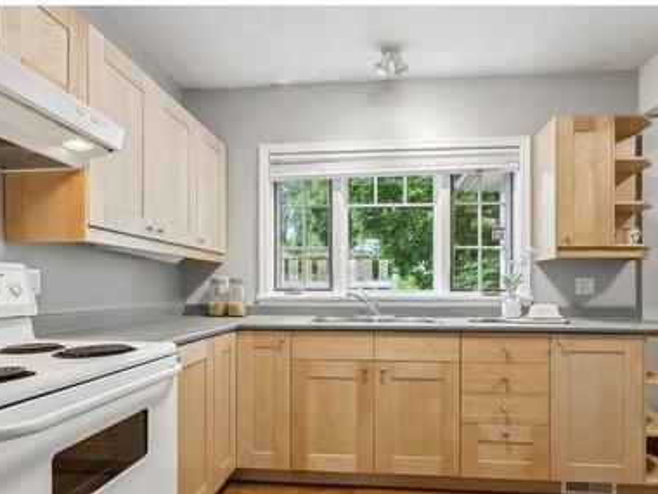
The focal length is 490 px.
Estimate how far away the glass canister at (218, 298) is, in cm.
317.4
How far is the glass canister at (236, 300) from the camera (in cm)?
317.2
